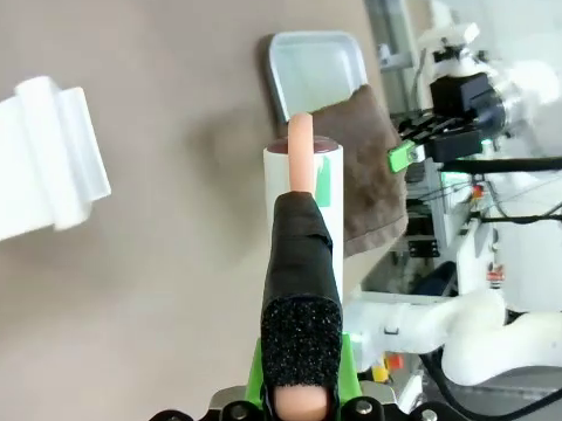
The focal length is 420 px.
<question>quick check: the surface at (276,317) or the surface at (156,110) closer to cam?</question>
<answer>the surface at (276,317)</answer>
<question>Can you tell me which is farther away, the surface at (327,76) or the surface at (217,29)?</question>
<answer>the surface at (327,76)</answer>
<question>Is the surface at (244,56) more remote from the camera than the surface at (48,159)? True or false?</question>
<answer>true</answer>
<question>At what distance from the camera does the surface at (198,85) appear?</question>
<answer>491 mm</answer>
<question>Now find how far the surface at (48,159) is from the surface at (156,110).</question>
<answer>198 mm</answer>
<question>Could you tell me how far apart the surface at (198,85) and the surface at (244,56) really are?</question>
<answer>104 mm</answer>
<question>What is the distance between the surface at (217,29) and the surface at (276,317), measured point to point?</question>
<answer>504 mm</answer>
